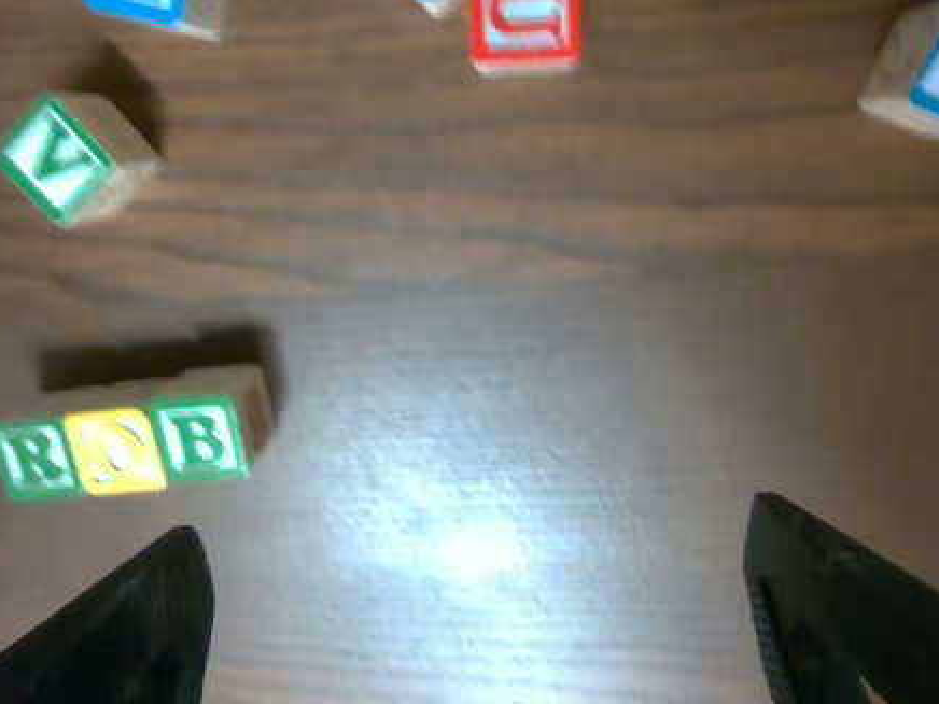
- Imagine wiping the image blank with a sideways stroke beginning at the left border. Does the green block at x=33, y=455 vanish ahead of the centre point?
= yes
- If someone wants to set a spoon beside the yellow cube at x=113, y=444 on the same side as the gripper, which side, left or right, in the camera's view should they use?
= right
- Does the yellow cube at x=113, y=444 come before or after the image centre in a left-to-right scan?
= before
- Gripper shoves the green block at x=33, y=455 sideways, camera view: which way does it go, left or right?
= left
